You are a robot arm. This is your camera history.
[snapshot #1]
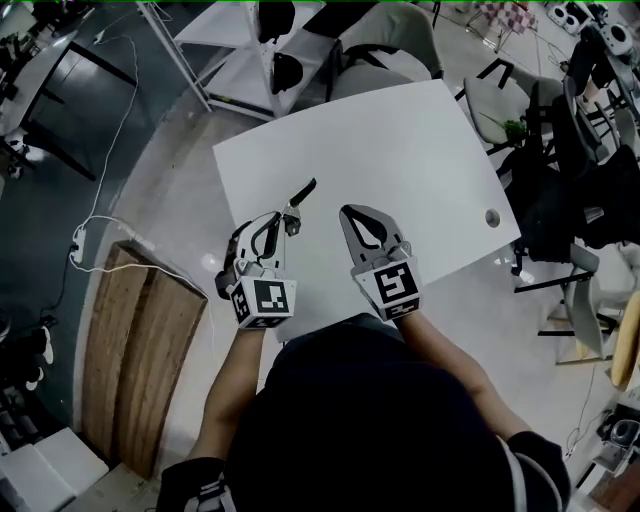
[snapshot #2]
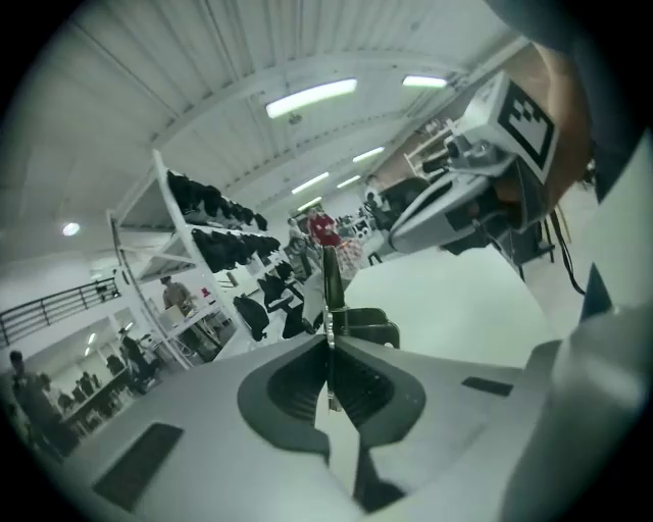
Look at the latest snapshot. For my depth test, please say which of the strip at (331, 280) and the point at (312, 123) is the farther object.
point at (312, 123)
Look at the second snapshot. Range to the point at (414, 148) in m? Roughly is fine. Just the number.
3.8
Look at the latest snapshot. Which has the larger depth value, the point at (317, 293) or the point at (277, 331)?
point at (317, 293)
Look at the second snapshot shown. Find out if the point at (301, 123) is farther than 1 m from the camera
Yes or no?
yes
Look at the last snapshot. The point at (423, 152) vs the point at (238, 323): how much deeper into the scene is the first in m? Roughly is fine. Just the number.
3.0
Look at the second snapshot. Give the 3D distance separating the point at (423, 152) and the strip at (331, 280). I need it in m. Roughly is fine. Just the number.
5.7
